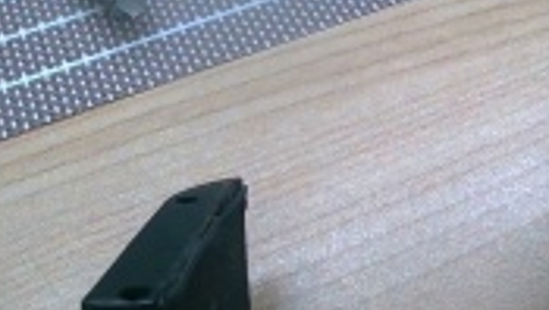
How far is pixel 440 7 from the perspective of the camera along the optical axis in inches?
5.46

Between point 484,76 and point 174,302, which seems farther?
point 484,76

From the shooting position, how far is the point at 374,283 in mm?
108

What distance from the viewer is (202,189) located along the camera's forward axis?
0.094 m

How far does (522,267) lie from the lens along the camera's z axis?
4.17 inches

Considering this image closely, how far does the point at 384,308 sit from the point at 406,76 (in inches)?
1.86

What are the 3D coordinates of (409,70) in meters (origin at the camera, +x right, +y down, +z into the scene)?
(0.026, -0.016, 0.131)

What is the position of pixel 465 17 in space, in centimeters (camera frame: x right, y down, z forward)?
(3.9, -2.8, 13.7)

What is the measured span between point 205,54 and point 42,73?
0.103 ft

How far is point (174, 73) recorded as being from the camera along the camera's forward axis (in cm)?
13.6

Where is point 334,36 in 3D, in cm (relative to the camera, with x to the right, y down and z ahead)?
(1.2, -2.4, 13.7)

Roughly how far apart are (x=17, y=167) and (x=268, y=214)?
46 millimetres

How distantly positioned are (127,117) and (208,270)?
59mm

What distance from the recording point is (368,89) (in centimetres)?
12.9

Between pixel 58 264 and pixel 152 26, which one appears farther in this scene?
pixel 152 26

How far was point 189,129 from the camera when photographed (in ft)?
0.422

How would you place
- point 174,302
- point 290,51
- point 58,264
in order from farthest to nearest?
point 290,51, point 58,264, point 174,302

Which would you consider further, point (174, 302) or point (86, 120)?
point (86, 120)

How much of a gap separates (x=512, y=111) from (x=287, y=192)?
0.147 feet

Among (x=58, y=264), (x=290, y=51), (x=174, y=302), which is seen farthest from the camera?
(x=290, y=51)

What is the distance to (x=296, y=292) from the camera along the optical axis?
109mm

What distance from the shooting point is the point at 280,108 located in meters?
0.129
